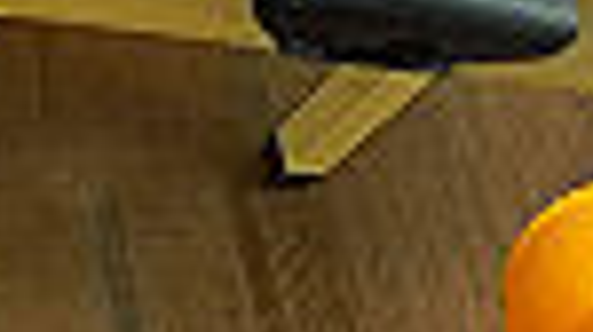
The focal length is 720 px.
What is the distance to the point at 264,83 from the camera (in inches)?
52.65

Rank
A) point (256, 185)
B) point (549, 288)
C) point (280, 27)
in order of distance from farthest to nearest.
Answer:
point (256, 185) > point (280, 27) > point (549, 288)

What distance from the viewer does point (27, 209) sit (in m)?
1.061

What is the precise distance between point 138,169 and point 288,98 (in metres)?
0.326

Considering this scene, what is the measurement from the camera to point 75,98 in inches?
45.61

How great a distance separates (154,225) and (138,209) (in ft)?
0.108

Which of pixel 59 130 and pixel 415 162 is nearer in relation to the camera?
pixel 59 130

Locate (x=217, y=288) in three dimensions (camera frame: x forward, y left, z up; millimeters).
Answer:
(1137, 117, -189)

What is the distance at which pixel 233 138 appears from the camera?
126.0 cm

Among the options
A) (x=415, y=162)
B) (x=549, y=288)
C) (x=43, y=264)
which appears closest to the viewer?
(x=549, y=288)

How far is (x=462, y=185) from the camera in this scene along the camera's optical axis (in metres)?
1.474

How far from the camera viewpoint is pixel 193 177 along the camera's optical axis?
1.195 meters

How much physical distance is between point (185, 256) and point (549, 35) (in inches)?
31.41

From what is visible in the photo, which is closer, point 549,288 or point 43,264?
point 549,288

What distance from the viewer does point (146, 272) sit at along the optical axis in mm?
1099

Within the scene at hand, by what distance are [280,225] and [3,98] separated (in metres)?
0.450

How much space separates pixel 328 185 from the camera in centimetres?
131.3

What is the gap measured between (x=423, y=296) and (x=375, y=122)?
40.2 centimetres

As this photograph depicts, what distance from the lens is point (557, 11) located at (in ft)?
1.439

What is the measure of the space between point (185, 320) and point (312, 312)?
0.692 ft

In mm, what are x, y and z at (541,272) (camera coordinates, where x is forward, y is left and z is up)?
(146, -52, -23)

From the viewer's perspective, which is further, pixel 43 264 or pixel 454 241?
pixel 454 241

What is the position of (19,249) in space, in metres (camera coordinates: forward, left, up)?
(1.035, 0.362, -0.112)
